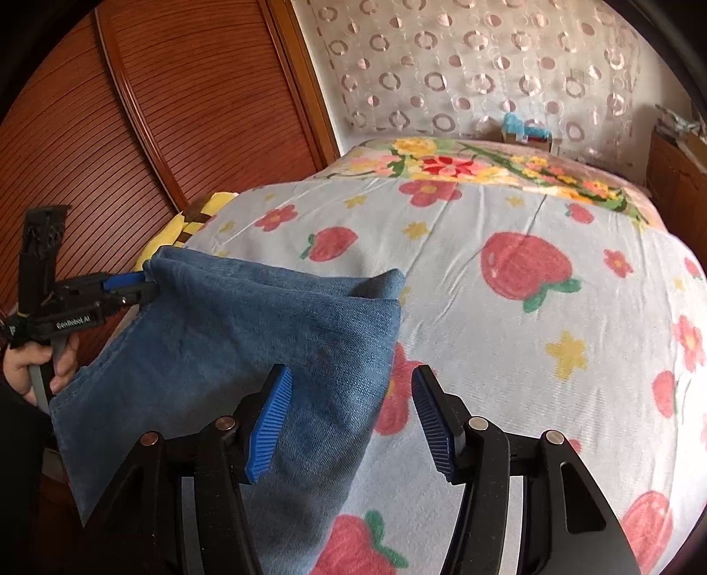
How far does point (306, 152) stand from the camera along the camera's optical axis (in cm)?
109.5

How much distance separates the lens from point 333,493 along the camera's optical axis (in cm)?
10.8

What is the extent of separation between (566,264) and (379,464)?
19.4cm

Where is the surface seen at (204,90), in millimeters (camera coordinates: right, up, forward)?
(-457, 709, 613)

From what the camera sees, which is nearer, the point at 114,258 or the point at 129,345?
the point at 129,345

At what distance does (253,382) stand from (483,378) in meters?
0.130

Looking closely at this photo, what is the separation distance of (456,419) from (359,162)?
123.3 centimetres

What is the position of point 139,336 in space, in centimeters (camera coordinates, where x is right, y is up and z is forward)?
(-18.1, -2.3, 19.7)

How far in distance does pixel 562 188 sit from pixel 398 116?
4.458 ft

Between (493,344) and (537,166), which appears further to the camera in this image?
(537,166)

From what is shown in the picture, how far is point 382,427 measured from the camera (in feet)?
0.453

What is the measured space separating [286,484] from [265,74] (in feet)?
4.022

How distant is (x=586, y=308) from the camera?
0.140 meters

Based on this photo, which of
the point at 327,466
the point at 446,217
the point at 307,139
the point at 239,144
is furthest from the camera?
the point at 307,139

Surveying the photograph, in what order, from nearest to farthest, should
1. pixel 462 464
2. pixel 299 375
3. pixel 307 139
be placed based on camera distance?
pixel 462 464, pixel 299 375, pixel 307 139

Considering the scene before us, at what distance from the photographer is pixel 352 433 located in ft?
0.404

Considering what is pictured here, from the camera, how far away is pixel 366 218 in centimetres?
25.4

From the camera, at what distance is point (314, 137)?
1.091 metres

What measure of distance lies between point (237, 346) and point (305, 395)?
64 mm

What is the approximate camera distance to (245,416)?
83 mm

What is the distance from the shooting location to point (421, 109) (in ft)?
4.961

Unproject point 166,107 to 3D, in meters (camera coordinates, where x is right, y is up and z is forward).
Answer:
(-0.528, 0.595, 0.534)

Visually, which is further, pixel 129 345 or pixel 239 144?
pixel 239 144
